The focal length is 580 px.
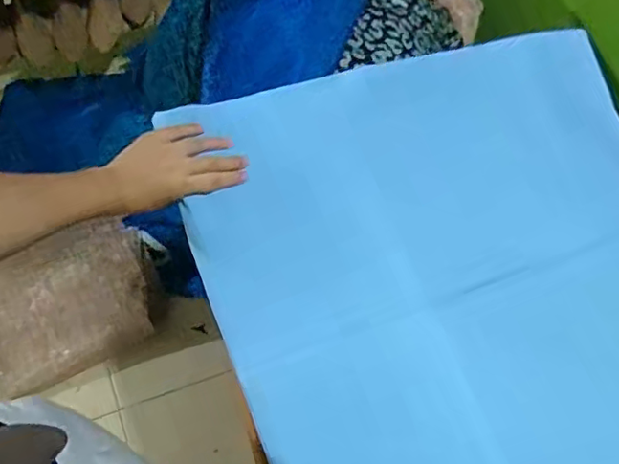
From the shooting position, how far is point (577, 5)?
130.0 centimetres

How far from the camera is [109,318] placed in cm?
117.3

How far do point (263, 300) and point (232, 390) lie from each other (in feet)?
1.276

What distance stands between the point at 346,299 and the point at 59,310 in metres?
0.661

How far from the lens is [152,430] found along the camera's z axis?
1.165 meters

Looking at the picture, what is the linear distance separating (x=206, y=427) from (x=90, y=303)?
354 millimetres

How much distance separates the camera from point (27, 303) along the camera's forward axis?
3.975 ft

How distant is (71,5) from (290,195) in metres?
0.883

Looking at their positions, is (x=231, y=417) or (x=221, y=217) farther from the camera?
(x=231, y=417)

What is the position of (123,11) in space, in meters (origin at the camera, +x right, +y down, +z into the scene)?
(-0.429, -0.510, 1.323)

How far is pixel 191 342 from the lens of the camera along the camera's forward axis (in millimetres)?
1238

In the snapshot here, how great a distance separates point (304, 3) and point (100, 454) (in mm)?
758

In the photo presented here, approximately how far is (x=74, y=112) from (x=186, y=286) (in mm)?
559

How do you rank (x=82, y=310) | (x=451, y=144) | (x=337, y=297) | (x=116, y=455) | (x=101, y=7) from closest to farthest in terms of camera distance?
(x=116, y=455), (x=451, y=144), (x=337, y=297), (x=82, y=310), (x=101, y=7)

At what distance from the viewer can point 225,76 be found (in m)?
1.034

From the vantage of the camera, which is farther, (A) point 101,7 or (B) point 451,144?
(A) point 101,7

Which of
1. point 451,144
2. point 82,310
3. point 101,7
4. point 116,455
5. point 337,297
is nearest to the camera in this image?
point 116,455

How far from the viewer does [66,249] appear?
1.209m

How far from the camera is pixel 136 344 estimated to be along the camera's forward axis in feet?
4.014

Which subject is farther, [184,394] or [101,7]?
[101,7]

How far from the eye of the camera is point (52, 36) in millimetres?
1293

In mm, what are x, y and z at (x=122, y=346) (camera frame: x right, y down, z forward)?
(-400, 247, 1213)

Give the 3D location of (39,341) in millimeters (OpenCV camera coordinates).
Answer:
(-572, 232, 1179)
